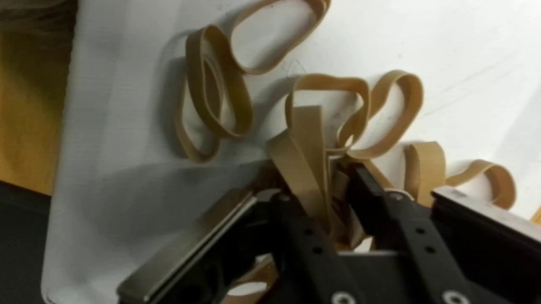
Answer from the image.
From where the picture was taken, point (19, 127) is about 12.5in away.
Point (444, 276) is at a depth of 3.0in.
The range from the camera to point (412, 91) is 6.3in.
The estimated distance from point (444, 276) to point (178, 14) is 5.7in.
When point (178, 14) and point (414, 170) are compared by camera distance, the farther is point (414, 170).
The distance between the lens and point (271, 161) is 6.9in.
